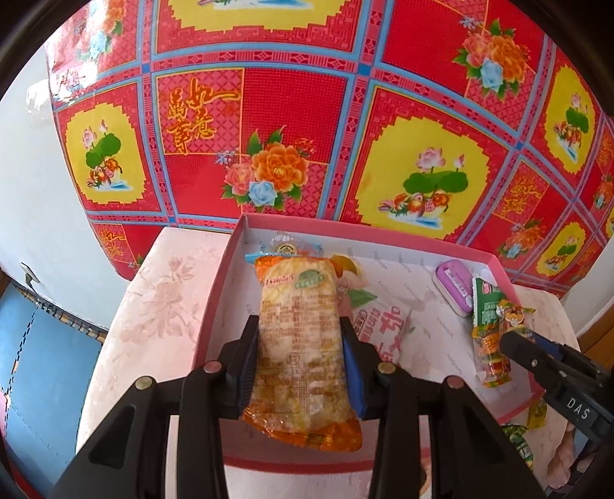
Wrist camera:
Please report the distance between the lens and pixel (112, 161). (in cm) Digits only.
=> 14.9
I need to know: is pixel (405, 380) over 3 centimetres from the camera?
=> Yes
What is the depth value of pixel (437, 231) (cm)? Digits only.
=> 19.3
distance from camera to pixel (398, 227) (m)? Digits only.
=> 0.195
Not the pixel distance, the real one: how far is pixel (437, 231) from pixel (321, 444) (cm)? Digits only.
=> 19.9
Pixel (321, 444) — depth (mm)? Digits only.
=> 81
